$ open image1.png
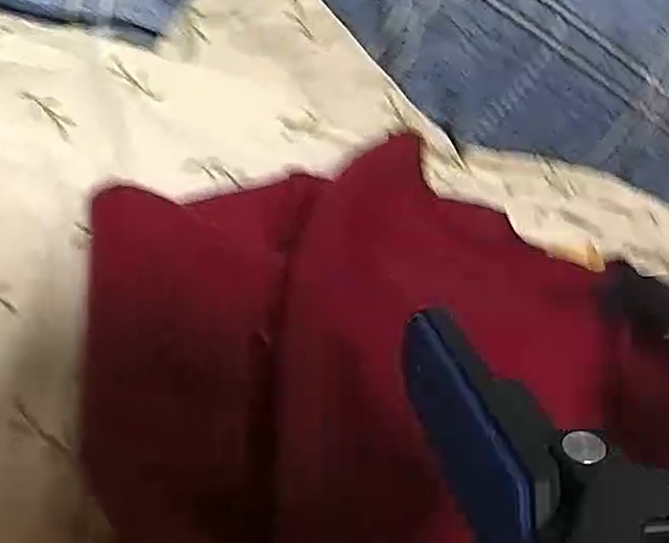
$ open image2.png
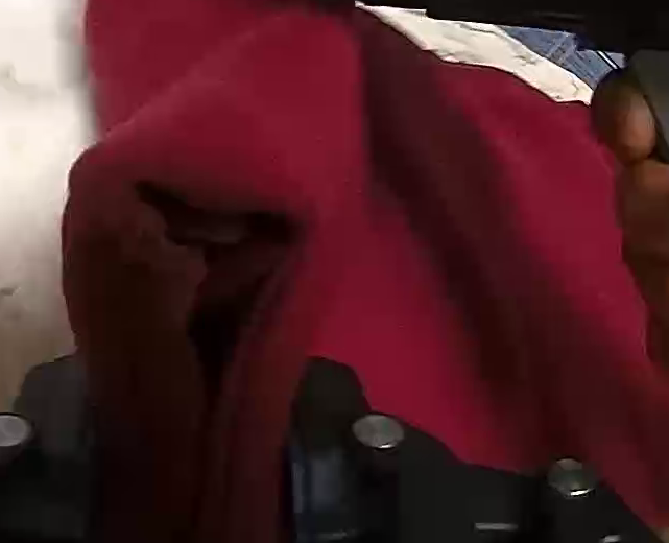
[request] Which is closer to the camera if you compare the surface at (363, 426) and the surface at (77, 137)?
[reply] surface at (363, 426)
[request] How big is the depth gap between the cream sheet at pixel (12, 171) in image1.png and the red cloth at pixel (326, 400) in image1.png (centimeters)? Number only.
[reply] 2.6
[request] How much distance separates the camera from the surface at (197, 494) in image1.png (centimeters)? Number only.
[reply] 14.3
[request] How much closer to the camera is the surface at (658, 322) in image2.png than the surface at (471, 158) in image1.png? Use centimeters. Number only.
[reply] 19.1
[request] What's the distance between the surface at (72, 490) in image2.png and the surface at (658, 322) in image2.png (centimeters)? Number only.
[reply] 12.2
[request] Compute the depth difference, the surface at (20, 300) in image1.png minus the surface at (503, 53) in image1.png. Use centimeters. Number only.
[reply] -12.5
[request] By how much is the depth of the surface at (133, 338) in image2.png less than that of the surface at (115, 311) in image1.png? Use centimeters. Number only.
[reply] 8.1
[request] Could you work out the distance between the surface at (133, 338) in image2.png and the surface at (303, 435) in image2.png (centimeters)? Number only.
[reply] 2.7
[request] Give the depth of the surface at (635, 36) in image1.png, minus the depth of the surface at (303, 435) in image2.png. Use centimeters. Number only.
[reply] 20.5
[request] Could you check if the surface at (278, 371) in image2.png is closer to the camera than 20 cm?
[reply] yes
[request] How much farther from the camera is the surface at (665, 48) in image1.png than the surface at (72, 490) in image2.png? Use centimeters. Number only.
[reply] 22.6
